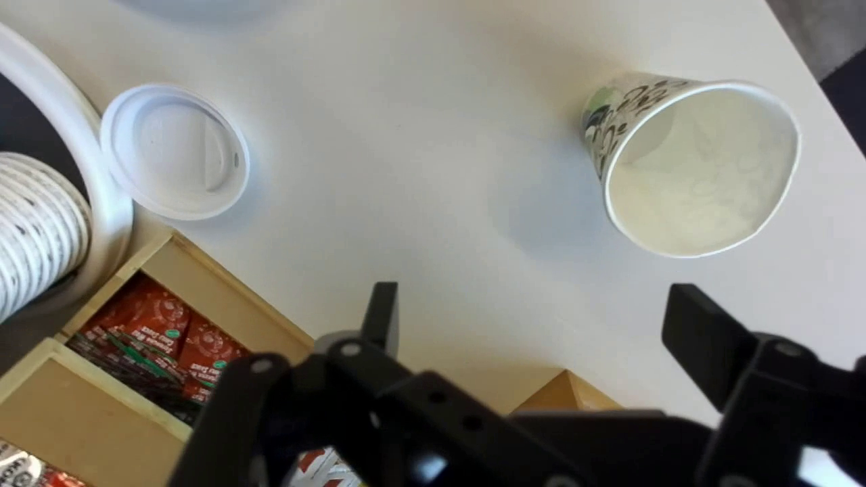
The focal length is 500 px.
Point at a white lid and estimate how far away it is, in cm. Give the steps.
Pixel: (177, 152)
Edge pixels: (130, 195), (216, 109)
Apparent span = sqrt((216 - 130)^2 + (195 - 109)^2) = 122 px
Real span ≈ 8.6 cm
Depth = focal length * real span / apparent span = 500 * 8.6 / 122 = 35.2 cm
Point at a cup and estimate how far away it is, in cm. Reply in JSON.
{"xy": [703, 170], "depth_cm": 28.0}
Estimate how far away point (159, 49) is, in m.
0.316
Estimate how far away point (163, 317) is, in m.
0.338
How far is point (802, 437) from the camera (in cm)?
8.3
